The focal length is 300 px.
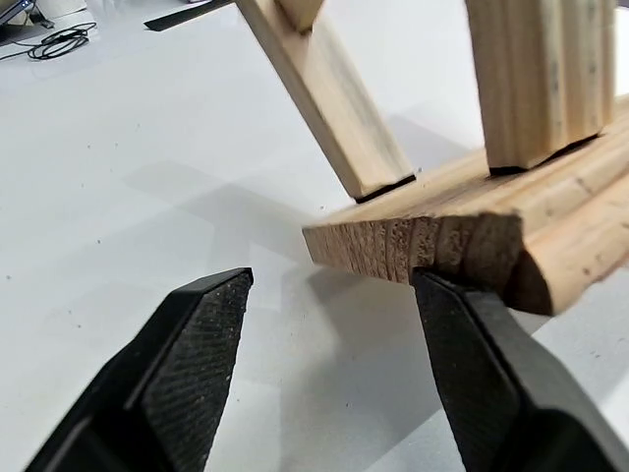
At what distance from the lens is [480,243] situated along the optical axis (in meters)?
0.075

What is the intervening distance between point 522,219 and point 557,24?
0.066 metres

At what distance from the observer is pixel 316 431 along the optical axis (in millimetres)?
143

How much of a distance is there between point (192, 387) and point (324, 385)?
104 millimetres

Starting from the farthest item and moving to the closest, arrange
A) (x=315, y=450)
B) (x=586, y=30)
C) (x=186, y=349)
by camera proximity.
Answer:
(x=315, y=450)
(x=586, y=30)
(x=186, y=349)

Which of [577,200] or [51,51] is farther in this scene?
[51,51]

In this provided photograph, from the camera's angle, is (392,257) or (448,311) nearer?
(448,311)

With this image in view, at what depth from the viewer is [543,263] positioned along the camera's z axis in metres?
0.065

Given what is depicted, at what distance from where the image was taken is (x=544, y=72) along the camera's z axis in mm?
88

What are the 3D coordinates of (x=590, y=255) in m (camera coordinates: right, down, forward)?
(0.061, 0.000, 0.068)

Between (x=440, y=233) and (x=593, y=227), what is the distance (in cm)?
3.4

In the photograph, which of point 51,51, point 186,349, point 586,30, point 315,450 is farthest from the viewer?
point 51,51

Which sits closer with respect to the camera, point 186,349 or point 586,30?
point 186,349

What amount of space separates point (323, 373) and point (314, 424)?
0.024m

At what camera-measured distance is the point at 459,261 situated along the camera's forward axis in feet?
0.260

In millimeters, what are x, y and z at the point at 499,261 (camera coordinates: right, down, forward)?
(43, 1, 72)

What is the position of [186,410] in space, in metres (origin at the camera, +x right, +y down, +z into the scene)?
(-0.028, 0.032, 0.062)

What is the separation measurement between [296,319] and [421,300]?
110 millimetres

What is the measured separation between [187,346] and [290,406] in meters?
0.106

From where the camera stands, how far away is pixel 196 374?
0.065 metres

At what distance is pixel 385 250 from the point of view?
0.348 ft

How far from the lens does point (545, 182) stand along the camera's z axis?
77mm

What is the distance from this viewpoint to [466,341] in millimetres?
62
